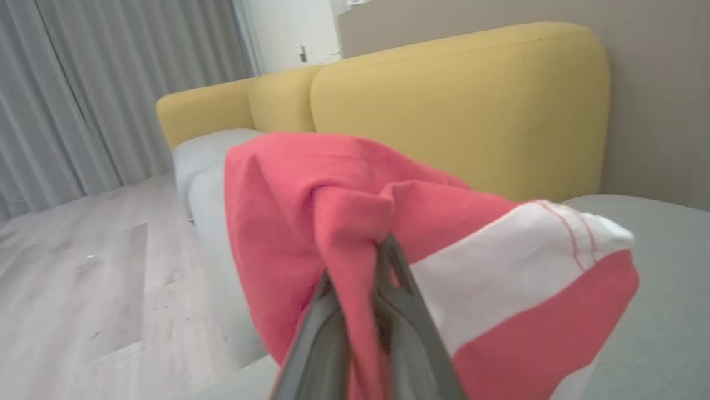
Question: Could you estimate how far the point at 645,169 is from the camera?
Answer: 77.0 cm

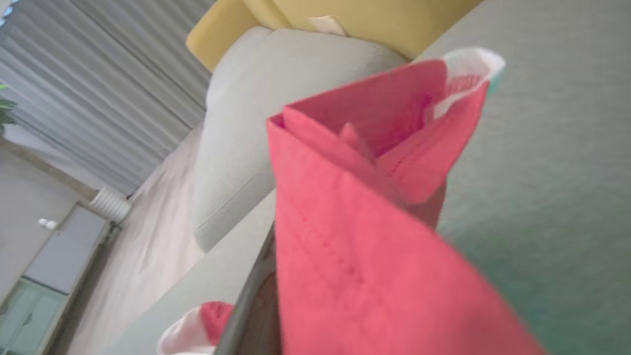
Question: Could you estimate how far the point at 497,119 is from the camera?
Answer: 20.5 cm

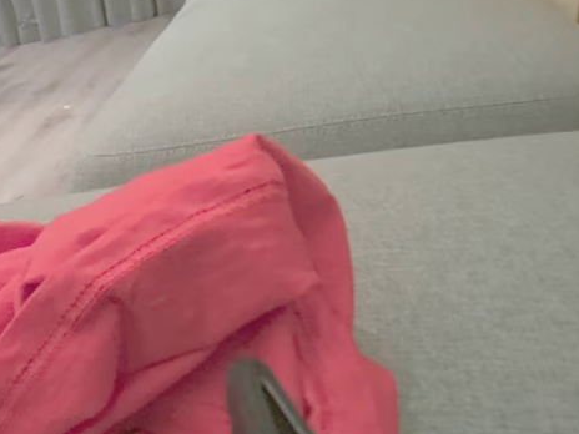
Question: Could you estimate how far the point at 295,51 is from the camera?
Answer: 74.6 cm

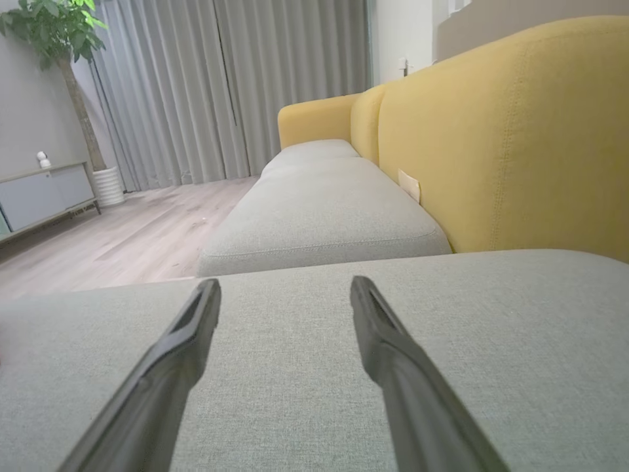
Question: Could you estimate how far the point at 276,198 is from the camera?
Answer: 96.3 cm

